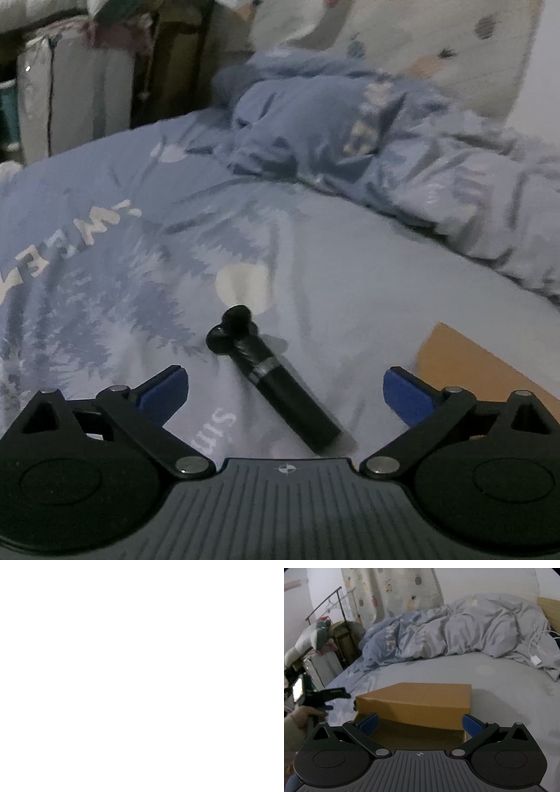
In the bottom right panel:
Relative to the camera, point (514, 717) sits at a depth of 0.31m.
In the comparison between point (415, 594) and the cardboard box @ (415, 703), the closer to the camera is the cardboard box @ (415, 703).
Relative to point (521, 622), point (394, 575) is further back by 0.34m.
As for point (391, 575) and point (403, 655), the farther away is point (391, 575).
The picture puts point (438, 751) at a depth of 0.06m.
